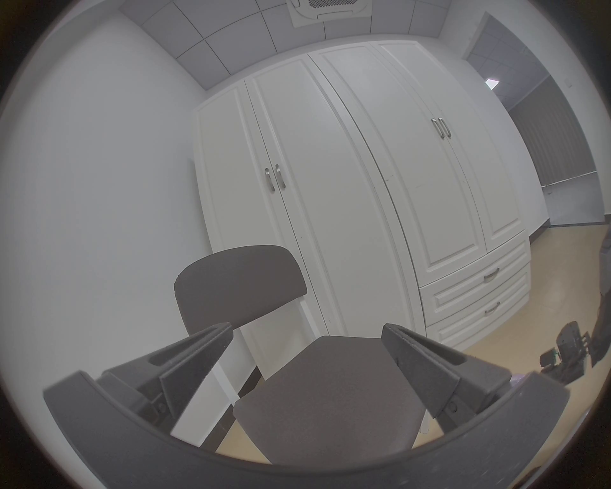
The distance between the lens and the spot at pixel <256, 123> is 25.9 in.
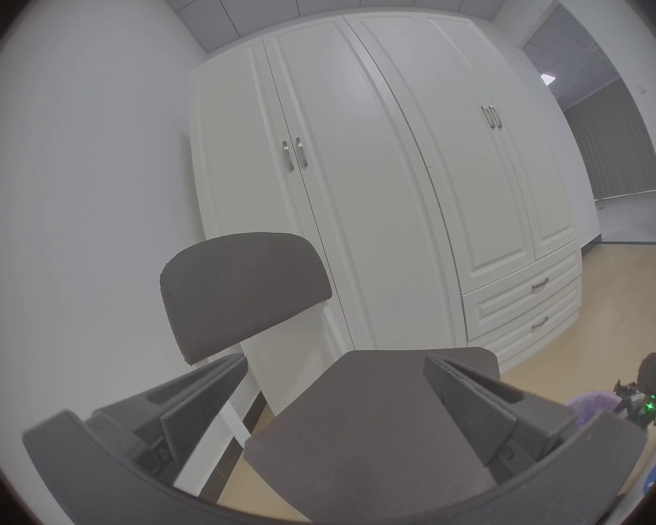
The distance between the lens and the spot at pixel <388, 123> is 21.9 in.
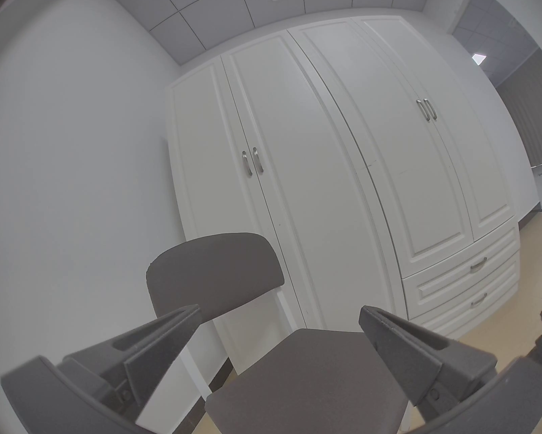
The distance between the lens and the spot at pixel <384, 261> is 21.5 in.
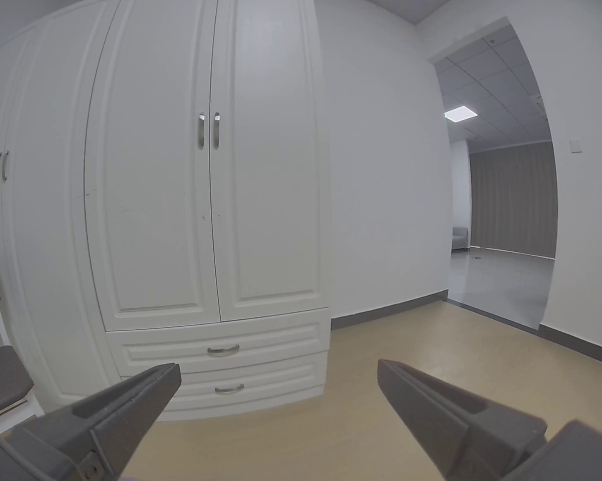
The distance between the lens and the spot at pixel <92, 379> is 17.9 in.
